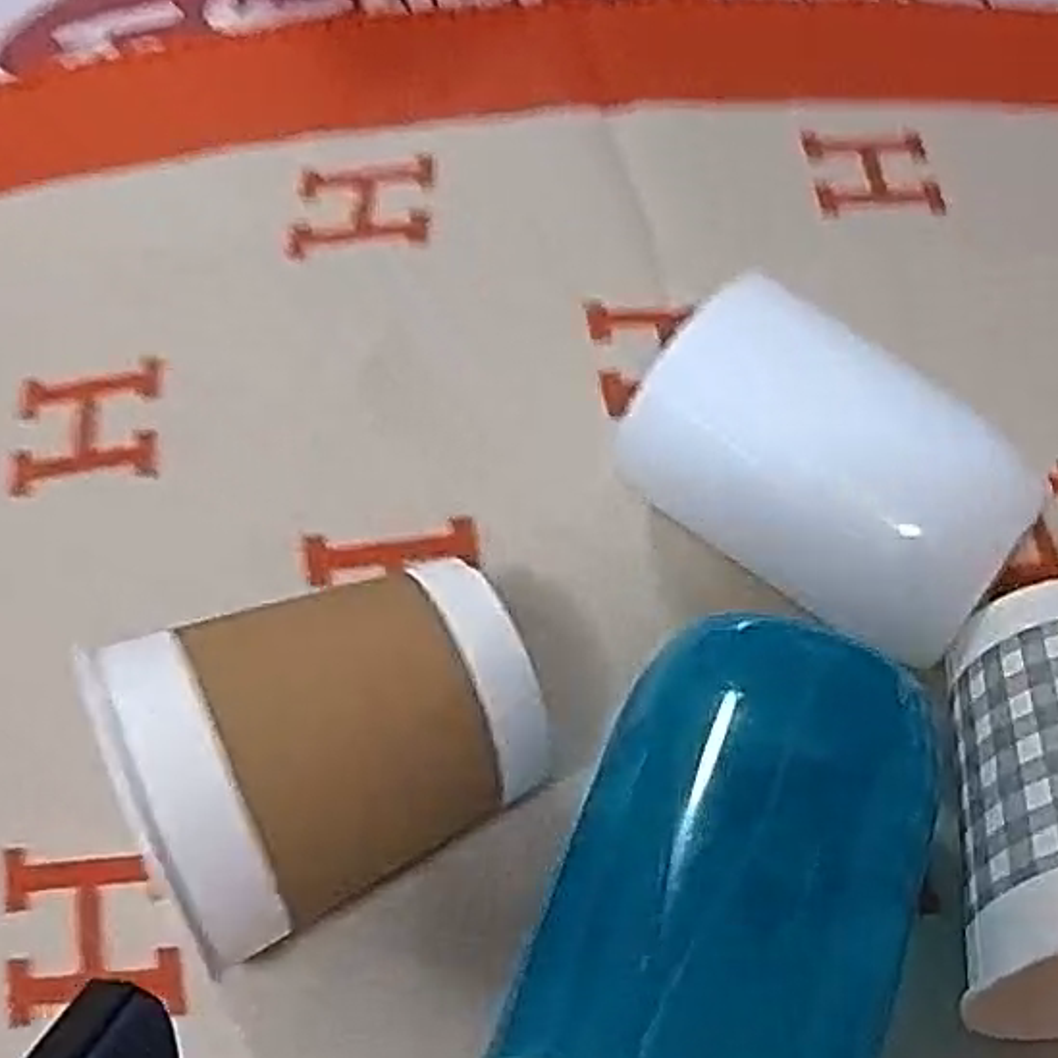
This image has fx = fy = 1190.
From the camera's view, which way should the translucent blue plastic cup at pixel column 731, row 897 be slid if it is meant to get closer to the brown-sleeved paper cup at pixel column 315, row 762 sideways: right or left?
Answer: left
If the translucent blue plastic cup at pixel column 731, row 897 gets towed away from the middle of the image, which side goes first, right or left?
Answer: right
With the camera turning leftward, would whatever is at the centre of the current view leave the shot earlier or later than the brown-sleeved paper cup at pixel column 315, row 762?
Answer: earlier
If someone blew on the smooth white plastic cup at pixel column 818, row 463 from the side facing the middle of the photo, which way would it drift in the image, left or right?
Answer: right
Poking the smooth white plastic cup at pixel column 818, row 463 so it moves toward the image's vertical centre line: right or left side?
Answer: right
